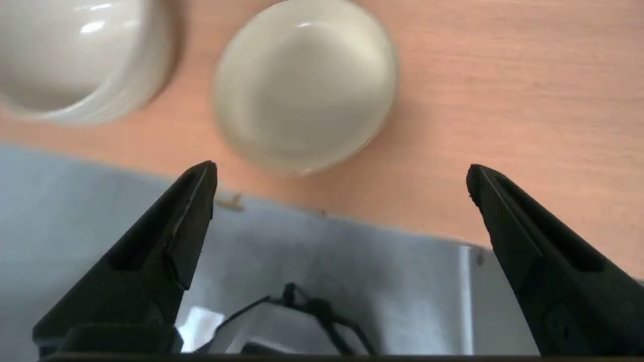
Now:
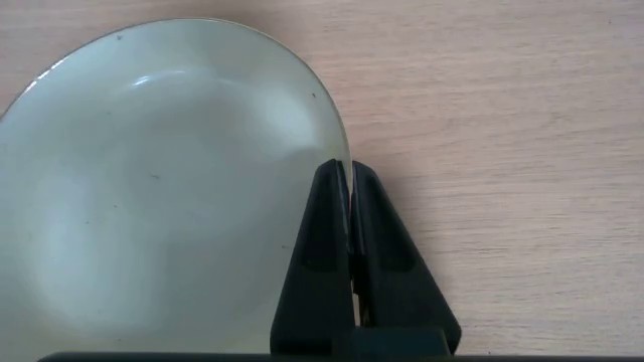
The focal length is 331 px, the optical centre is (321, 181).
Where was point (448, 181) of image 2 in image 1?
[459, 110]
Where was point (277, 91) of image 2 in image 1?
[376, 45]
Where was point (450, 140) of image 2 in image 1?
[467, 88]
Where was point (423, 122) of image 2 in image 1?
[454, 76]
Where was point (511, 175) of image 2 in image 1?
[496, 112]
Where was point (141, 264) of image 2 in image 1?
[289, 123]
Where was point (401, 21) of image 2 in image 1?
[458, 15]
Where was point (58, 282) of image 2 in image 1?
[250, 123]
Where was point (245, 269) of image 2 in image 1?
[341, 134]
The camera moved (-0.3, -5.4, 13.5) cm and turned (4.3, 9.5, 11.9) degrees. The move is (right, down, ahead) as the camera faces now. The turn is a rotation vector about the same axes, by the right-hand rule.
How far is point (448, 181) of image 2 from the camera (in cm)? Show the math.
Match in image 1: (459, 110)
Lens distortion: small
Without the rotation = (459, 110) rotated by (-4.3, -9.5, -11.9) degrees = (383, 119)
Disparity in x = 383 - 448 = -65 px
Pixels from centre = 383 - 321 = 62 px
Depth = (focal length · move right - pixels from centre · move ahead) / disparity = (331 · (-0.3) - 62 · 13.5) / (-65) = (-99.3 - 837) / (-65) = -936.3 / (-65) = 14.4 cm
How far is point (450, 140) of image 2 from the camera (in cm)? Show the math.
Match in image 1: (467, 88)
Lens distortion: small
Without the rotation = (467, 88) rotated by (-4.3, -9.5, -11.9) degrees = (386, 98)
Disparity in x = 386 - 450 = -64 px
Pixels from centre = 386 - 321 = 65 px
Depth = (focal length · move right - pixels from centre · move ahead) / disparity = (331 · (-0.3) - 65 · 13.5) / (-64) = (-99.3 - 877.5) / (-64) = -976.8 / (-64) = 15.3 cm
